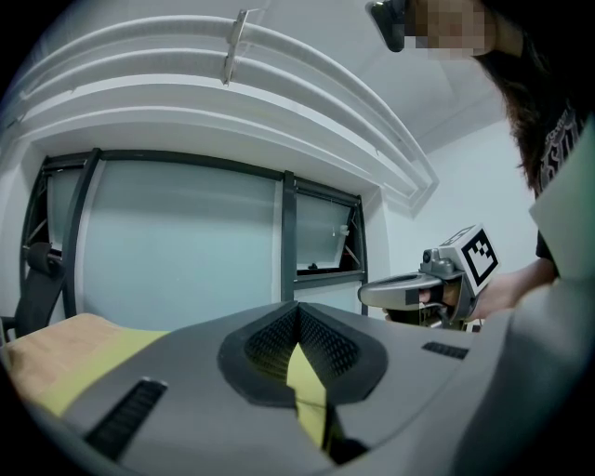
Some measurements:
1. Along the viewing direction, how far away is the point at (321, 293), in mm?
1152 mm
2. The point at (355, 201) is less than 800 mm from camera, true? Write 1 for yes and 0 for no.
0
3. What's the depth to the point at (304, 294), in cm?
107.5 cm
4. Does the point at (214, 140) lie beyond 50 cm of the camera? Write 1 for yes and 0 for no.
1
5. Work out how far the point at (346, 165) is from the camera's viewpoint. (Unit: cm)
108.7 cm
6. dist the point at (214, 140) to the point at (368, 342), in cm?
109.3 cm
